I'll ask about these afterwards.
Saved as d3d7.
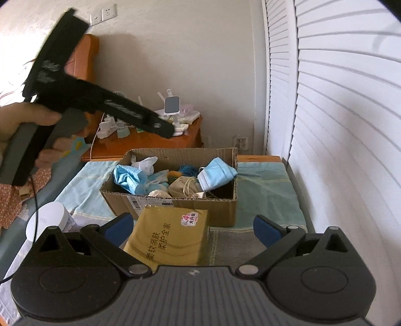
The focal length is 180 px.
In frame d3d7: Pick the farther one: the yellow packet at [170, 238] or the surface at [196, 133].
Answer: Between the yellow packet at [170, 238] and the surface at [196, 133], the object deeper in the scene is the surface at [196, 133].
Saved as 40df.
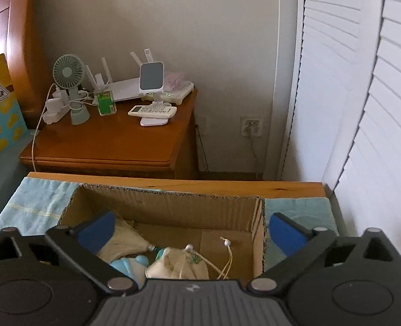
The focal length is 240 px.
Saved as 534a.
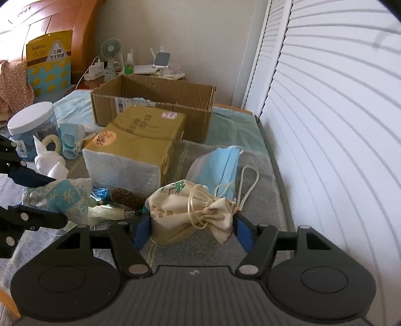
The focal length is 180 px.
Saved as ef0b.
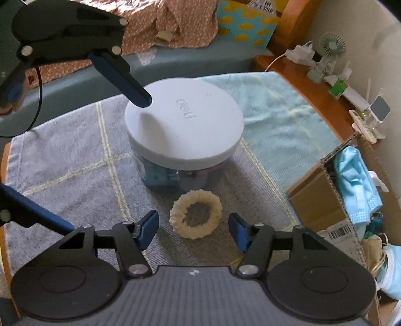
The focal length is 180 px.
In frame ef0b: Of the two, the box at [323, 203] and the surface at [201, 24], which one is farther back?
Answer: Ranking the box at [323, 203] and the surface at [201, 24] by depth, the farther comes out as the surface at [201, 24].
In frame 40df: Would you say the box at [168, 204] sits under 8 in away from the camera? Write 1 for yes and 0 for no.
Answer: 0
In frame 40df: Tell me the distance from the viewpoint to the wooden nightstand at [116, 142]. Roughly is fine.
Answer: Relative to the camera, the wooden nightstand at [116, 142] sits at a depth of 23 in.
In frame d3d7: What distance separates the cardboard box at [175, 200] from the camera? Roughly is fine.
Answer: The camera depth at the cardboard box at [175, 200] is 10 in.
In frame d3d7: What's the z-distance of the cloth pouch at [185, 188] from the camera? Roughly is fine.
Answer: The cloth pouch at [185, 188] is at a depth of 12 in.
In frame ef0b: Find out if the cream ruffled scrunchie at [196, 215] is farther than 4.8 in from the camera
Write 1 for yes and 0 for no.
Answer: 1
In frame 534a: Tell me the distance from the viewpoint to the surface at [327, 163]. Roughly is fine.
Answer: The distance between the lens and the surface at [327, 163] is 7 in.
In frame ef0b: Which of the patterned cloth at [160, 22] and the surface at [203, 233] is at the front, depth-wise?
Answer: Of the patterned cloth at [160, 22] and the surface at [203, 233], the shallower in depth is the surface at [203, 233].
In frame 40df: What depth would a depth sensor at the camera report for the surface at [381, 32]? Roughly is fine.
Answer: The picture puts the surface at [381, 32] at a depth of 7 in.
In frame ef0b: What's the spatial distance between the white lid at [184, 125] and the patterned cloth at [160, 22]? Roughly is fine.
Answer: The white lid at [184, 125] and the patterned cloth at [160, 22] sit about 23 in from each other.
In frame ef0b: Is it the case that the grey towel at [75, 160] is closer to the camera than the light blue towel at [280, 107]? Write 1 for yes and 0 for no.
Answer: 1
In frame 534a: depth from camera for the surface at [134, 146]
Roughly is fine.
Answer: The surface at [134, 146] lies at roughly 8 in from the camera.
